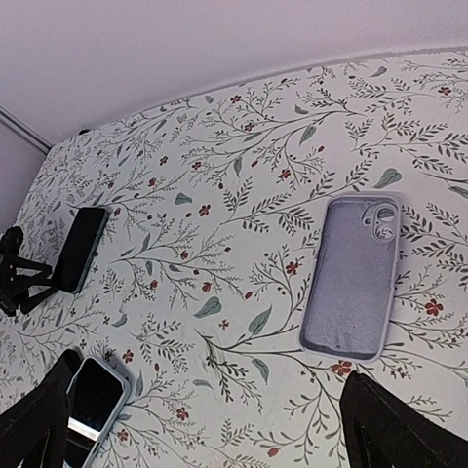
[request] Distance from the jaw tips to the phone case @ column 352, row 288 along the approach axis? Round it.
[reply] 16 cm
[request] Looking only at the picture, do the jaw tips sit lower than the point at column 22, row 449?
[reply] No
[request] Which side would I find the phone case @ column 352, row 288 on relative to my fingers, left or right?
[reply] Right
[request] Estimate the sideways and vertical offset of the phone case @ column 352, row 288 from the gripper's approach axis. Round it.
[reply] Right: 13 cm; down: 7 cm
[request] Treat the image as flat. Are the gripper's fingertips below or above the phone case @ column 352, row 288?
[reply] Below
